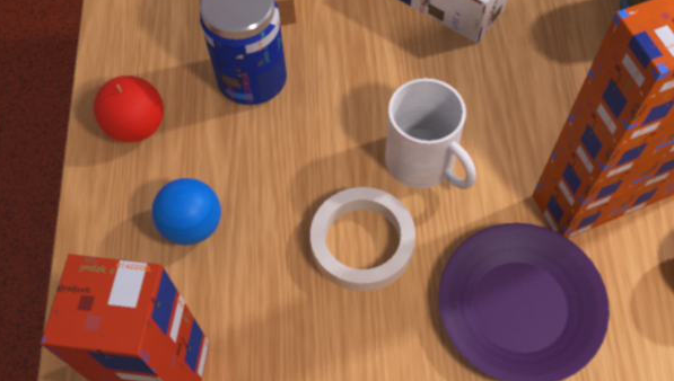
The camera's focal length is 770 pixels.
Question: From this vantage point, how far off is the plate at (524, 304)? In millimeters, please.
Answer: ~747 mm

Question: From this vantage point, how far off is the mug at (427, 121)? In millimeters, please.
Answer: ~825 mm

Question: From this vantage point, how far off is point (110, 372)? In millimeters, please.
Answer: ~591 mm

